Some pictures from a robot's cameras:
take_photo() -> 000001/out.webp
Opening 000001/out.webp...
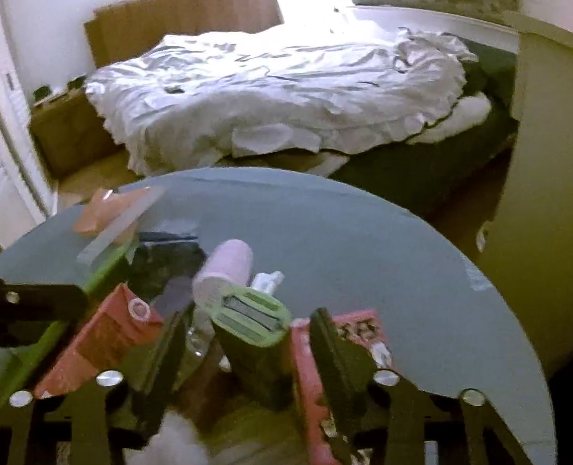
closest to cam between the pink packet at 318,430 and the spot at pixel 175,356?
the spot at pixel 175,356
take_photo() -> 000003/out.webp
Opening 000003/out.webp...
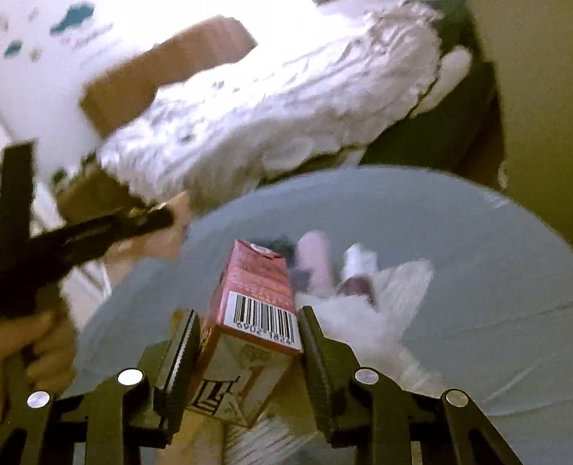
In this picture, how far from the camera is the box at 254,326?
9.3 cm
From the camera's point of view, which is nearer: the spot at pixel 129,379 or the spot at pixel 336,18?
the spot at pixel 129,379
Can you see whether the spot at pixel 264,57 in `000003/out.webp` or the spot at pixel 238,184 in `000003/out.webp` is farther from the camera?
the spot at pixel 264,57 in `000003/out.webp`
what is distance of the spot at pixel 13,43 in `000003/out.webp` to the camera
134.8 cm
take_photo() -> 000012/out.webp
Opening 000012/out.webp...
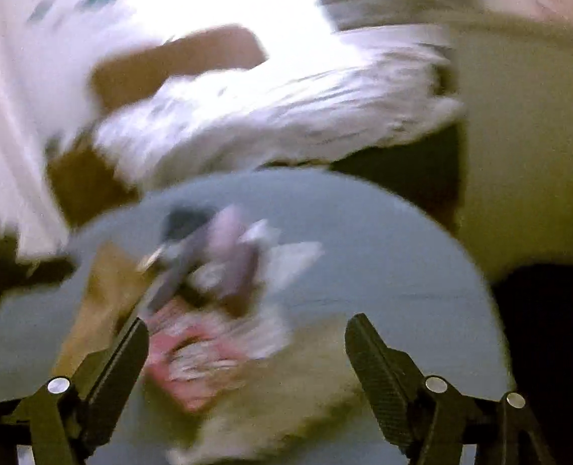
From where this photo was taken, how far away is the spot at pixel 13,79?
149.8 cm
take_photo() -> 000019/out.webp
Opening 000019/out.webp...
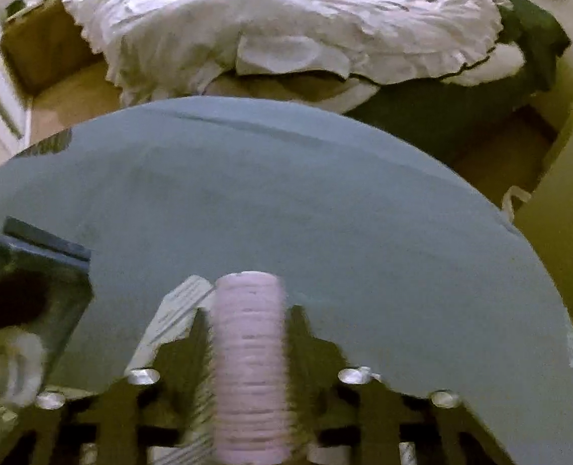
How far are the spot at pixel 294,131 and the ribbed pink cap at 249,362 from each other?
14.3 cm
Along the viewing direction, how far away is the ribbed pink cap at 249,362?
9.6 cm
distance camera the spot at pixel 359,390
7.4 cm
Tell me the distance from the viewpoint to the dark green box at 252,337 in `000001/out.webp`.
10.6 cm
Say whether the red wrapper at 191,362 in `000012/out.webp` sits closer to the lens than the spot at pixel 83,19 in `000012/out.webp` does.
yes
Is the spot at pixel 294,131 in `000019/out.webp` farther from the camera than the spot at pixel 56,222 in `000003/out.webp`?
no
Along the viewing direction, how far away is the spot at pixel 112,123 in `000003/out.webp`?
200.8 cm
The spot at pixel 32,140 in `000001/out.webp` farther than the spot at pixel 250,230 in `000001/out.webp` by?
116.7 cm
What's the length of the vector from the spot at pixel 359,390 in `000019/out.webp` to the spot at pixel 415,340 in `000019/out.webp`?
6.6 cm
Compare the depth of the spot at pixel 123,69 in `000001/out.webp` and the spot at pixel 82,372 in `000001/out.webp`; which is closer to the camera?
the spot at pixel 82,372 in `000001/out.webp`
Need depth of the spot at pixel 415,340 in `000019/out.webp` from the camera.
12.6 cm
